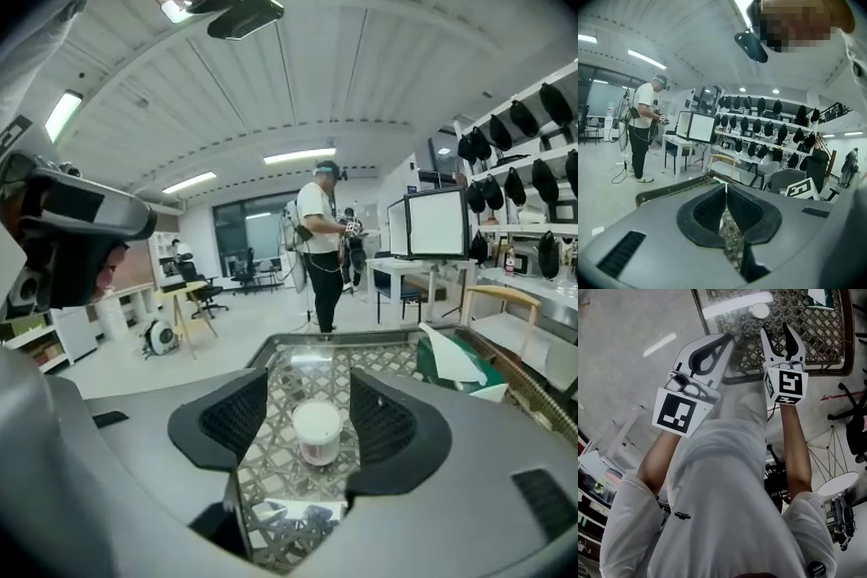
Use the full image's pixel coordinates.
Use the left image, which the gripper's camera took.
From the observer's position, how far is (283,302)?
3.16 m

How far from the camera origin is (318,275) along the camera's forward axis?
1.38m

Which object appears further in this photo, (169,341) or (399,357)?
(169,341)

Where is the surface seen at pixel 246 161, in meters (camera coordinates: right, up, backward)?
(-0.891, 2.539, -2.929)

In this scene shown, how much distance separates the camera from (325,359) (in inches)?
15.54

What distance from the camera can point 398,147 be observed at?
2306mm

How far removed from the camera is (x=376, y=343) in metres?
0.41

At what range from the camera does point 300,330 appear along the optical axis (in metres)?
1.96

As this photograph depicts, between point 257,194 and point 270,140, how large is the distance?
7.028ft

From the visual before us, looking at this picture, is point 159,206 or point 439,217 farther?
point 159,206

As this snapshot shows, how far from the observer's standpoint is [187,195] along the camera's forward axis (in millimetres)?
4019

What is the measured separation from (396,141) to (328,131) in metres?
1.40

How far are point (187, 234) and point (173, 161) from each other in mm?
2482

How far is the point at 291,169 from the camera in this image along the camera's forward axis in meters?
3.47

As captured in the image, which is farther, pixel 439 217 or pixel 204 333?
pixel 204 333

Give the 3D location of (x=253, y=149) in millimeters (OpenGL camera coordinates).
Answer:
(-679, 2481, -2528)

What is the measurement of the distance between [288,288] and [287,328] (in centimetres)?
226.2
